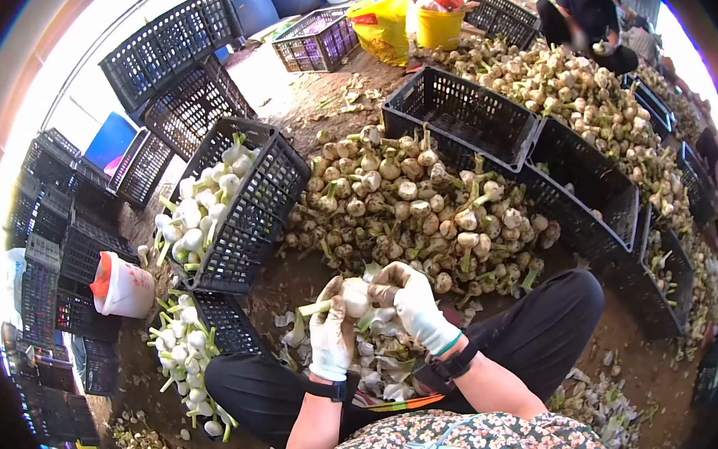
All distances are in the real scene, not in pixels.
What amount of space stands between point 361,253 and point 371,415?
1.496ft

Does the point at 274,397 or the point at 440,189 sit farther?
the point at 440,189

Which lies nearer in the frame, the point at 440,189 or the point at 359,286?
the point at 359,286

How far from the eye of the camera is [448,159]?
0.702 metres

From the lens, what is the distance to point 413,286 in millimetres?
347

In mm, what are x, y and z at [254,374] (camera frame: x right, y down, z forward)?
(-182, 254, 348)

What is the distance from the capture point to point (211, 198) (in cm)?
58.2

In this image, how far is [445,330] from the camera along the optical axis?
311 millimetres

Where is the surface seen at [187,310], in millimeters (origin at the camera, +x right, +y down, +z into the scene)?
(-473, 226, 536)

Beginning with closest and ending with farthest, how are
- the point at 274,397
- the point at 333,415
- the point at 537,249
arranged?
the point at 333,415, the point at 274,397, the point at 537,249

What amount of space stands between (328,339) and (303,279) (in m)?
0.482

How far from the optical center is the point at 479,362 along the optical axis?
28.7 centimetres

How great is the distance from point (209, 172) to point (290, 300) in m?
0.476

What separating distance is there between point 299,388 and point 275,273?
49.1cm

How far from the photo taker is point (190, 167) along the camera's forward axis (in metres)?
0.617

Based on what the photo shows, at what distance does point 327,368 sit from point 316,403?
63mm

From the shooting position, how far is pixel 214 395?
1.106 feet

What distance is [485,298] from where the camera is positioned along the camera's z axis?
0.636 m

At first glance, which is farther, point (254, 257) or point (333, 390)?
point (254, 257)

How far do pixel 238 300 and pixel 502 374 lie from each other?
803 millimetres

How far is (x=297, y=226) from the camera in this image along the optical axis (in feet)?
2.561

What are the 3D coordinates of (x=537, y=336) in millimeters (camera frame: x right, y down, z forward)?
(274, 166, 282)

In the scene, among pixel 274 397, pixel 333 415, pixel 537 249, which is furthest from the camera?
pixel 537 249
